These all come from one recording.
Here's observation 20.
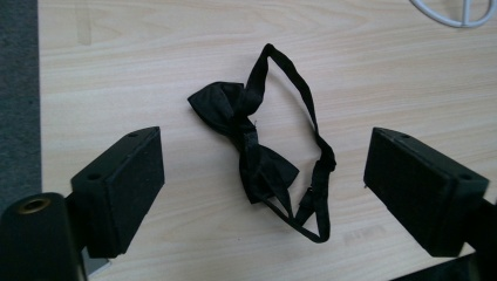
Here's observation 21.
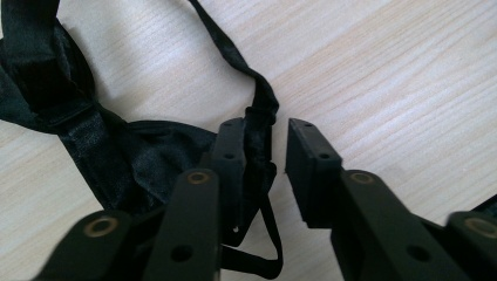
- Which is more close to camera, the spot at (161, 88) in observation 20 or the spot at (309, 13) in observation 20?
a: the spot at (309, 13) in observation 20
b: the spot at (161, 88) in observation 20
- b
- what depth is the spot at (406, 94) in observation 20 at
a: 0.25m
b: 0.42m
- a
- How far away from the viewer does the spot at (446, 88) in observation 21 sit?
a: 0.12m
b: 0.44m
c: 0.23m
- a
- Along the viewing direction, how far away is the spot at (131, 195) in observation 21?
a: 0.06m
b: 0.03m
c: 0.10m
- c
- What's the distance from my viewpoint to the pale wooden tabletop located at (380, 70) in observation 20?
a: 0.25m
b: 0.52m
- a
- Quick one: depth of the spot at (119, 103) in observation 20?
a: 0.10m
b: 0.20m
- b
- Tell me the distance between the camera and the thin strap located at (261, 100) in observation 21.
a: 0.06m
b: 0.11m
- b
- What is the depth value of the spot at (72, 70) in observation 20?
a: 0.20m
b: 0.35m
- a
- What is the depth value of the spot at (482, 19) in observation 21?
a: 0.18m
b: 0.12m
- b
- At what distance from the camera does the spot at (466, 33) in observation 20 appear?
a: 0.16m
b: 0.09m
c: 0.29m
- c
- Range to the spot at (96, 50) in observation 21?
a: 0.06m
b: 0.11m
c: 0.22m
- b
